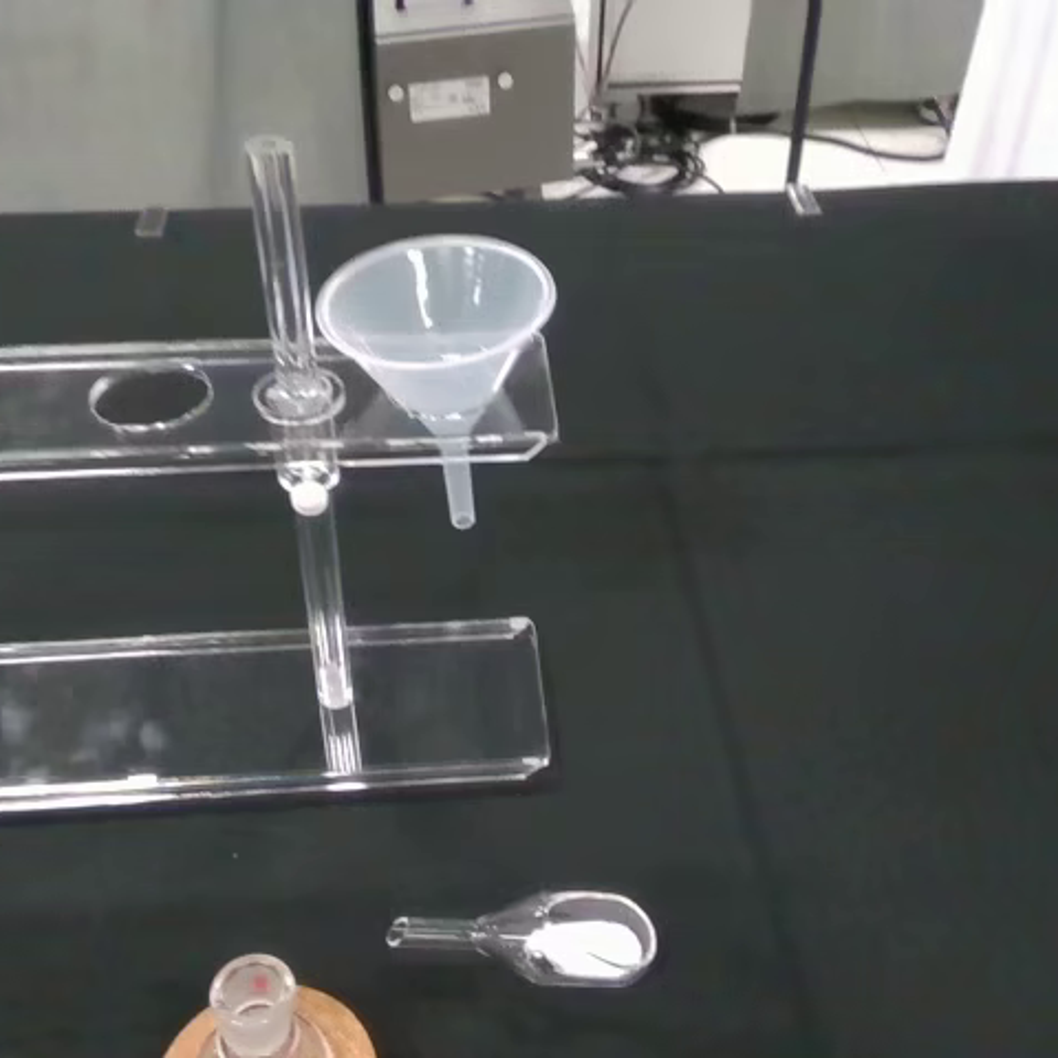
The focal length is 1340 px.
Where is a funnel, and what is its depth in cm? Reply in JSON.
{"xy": [435, 314], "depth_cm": 51.7}
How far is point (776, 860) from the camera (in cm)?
57.3
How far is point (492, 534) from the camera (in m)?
0.73
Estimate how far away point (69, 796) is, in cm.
59.8
